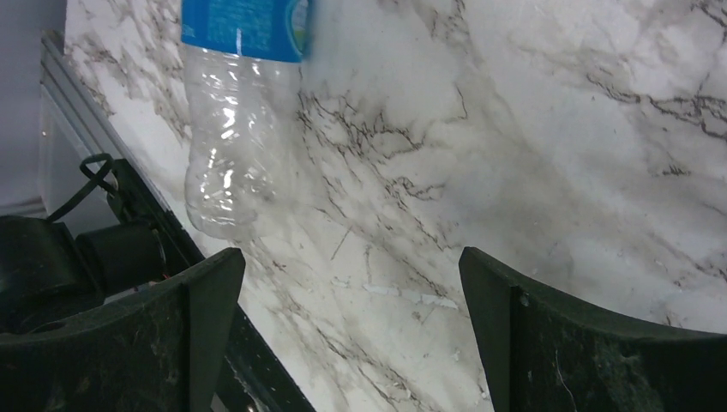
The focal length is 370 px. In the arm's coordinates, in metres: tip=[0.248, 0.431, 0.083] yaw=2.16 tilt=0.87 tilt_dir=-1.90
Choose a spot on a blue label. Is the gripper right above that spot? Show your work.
Blue label: at (255, 29)
Spot straight below the gripper: (424, 219)
Error right in the image ≈ -0.064 m
Error up in the image ≈ 0.095 m
Image right, in the arm's axes = (cos(yaw), sin(yaw)) = (cos(2.16), sin(2.16)) = (-0.556, 0.831)
Image up, in the arm's axes = (-sin(yaw), cos(yaw)) = (-0.831, -0.556)
Move = error right × image right + error up × image up = -0.064 × (-0.556, 0.831) + 0.095 × (-0.831, -0.556) = (-0.043, -0.106) m
Goal = tip + move = (0.248, 0.431) + (-0.043, -0.106) = (0.205, 0.325) m
Distance to move = √((-0.043)² + (-0.106)²) = 0.114 m
Lined up (within 0.02 m)? 0.114 ≥ 0.02, so no
